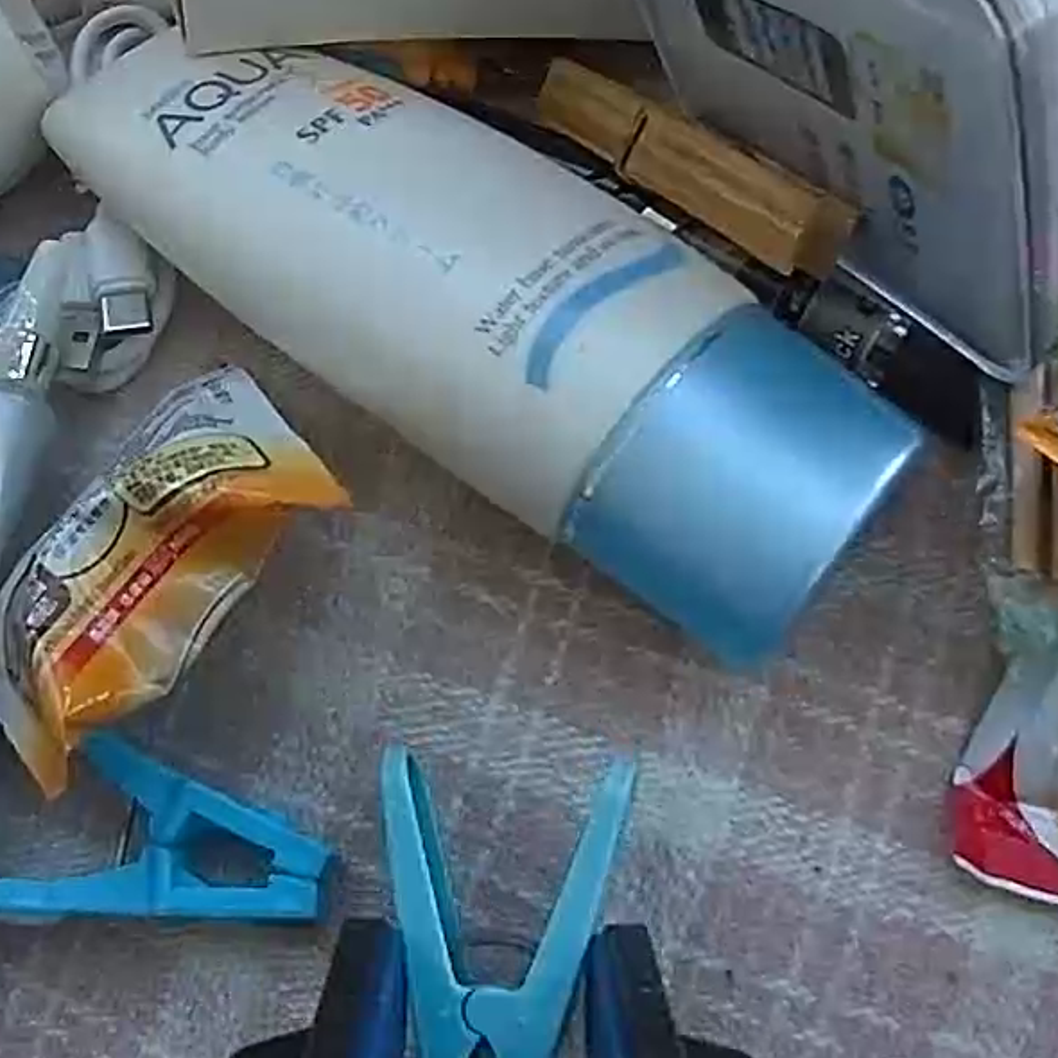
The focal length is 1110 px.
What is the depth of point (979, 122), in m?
0.094
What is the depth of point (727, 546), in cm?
11.9
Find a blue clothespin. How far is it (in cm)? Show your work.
Pixel: (155, 883)
Edges: (142, 917), (145, 753)
Apparent size = sqrt((145 - 142)^2 + (917 - 753)^2) = 164 px
True size ≈ 2.0 cm
Distance = focal length * true size / apparent size = 1110 * 2.0 / 164 = 13.5 cm
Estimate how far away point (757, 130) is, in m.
0.136
